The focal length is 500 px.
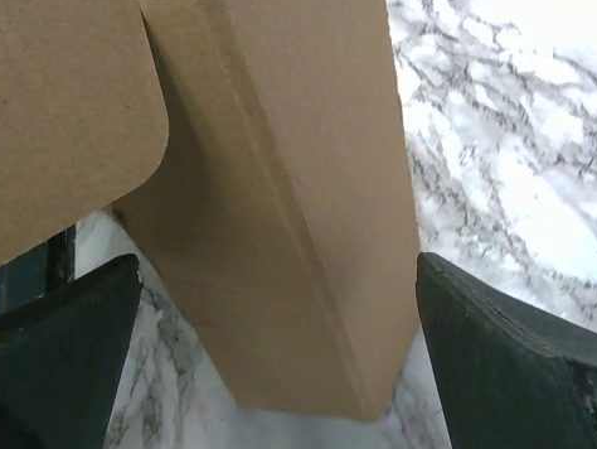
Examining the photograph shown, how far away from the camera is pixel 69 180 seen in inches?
3.66

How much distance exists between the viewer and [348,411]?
20.2cm

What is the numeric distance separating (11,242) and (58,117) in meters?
0.02

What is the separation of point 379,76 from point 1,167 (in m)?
0.12

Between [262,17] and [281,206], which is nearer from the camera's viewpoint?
[262,17]

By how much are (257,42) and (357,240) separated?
77 millimetres

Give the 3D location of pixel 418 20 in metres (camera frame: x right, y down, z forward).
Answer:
(0.076, -0.129, 0.307)

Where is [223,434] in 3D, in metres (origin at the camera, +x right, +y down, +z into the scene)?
(-0.038, 0.106, 0.254)

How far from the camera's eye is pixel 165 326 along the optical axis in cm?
30.0

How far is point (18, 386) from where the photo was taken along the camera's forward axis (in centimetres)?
8.5

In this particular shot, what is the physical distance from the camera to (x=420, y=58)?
0.965ft

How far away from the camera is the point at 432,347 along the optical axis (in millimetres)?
133

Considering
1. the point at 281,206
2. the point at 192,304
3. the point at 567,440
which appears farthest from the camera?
the point at 192,304

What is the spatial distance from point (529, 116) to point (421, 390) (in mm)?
144

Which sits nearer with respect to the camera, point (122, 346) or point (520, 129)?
point (122, 346)

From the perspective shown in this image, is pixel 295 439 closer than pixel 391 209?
No

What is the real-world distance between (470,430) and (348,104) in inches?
3.53

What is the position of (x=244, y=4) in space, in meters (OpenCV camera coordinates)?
(-0.011, -0.045, 0.099)

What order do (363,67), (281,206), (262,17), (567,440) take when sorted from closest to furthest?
1. (567,440)
2. (262,17)
3. (281,206)
4. (363,67)

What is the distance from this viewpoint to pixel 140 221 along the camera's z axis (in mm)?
156

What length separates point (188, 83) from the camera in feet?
0.35

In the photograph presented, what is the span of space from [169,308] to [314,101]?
0.700ft

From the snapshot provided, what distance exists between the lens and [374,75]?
0.16m
